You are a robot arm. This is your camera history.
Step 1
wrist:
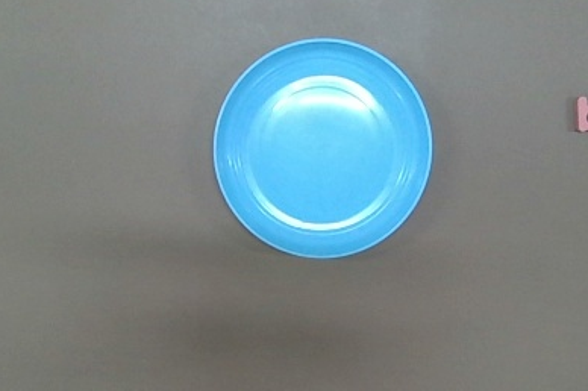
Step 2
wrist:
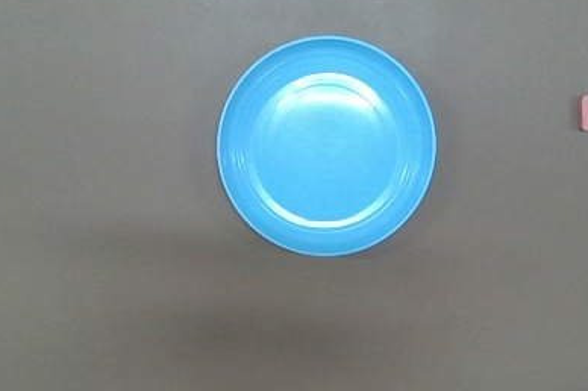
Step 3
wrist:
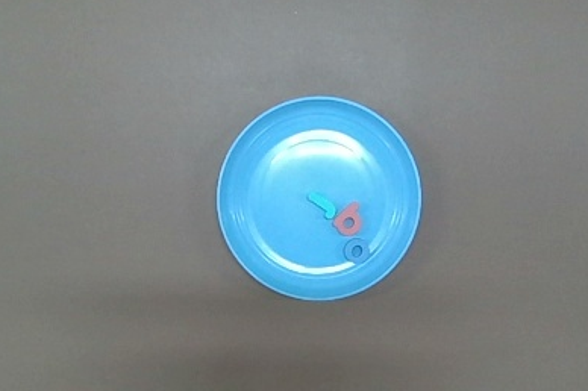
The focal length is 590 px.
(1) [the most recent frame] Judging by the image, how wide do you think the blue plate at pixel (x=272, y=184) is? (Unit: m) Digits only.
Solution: 0.199
